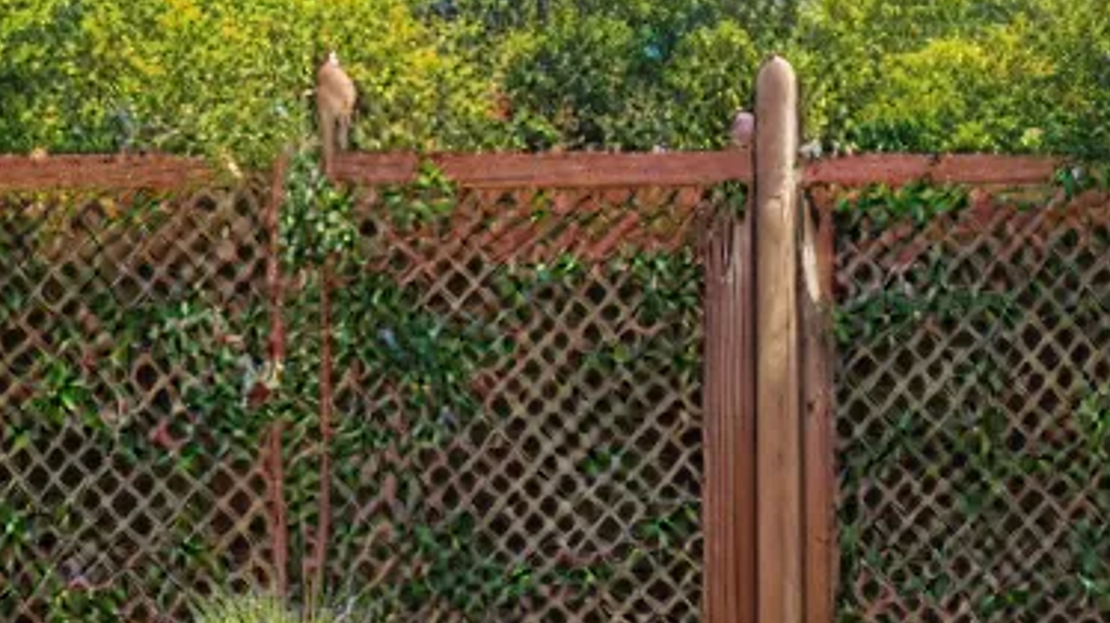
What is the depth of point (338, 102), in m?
5.742
